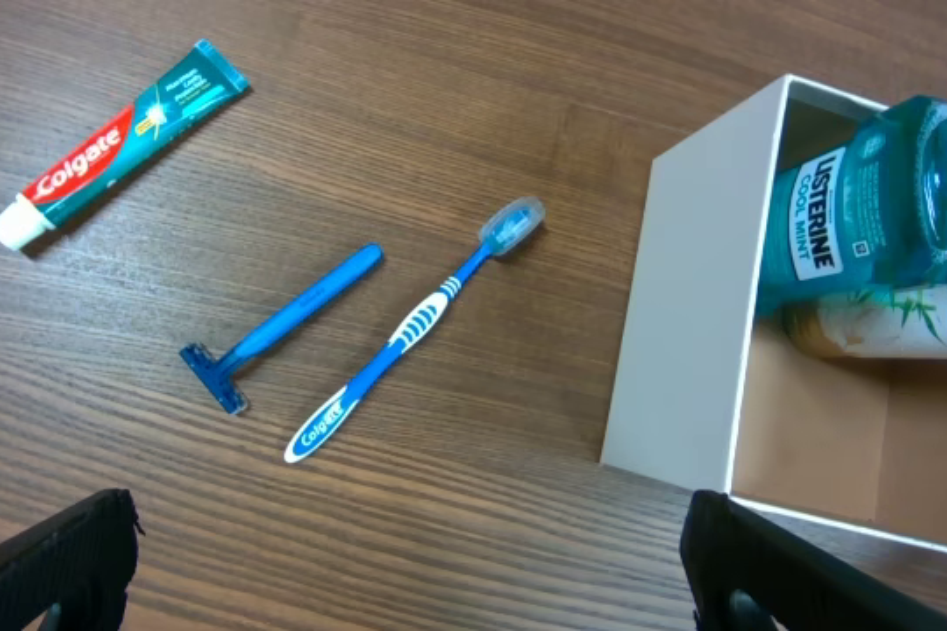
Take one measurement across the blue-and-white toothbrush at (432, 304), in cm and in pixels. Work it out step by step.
Physical size ~ 18.6 cm
Opposite edges: (284, 455), (535, 200)
Size in pixels = sqrt((535 - 284)**2 + (455 - 200)**2) = 358 px
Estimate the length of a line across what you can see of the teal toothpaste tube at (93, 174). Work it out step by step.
Physical size ~ 14.1 cm
Opposite edges: (9, 246), (227, 61)
Size in pixels = sqrt((227 - 9)**2 + (246 - 61)**2) = 286 px
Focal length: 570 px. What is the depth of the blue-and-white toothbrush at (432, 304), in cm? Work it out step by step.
Distance from the camera = focal length * physical size / size in pixels = 570 * 18.6 / 358 = 29.6 cm
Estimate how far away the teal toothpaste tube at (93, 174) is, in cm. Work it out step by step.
Distance from the camera = focal length * physical size / size in pixels = 570 * 14.1 / 286 = 28.1 cm
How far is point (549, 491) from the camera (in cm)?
31.0
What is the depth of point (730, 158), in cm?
26.4
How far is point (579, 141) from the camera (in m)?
0.337
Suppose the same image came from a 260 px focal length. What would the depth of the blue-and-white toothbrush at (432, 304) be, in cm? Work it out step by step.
Distance from the camera = focal length * physical size / size in pixels = 260 * 18.6 / 358 = 13.5 cm
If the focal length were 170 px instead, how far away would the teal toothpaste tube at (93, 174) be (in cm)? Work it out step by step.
Distance from the camera = focal length * physical size / size in pixels = 170 * 14.1 / 286 = 8.4 cm
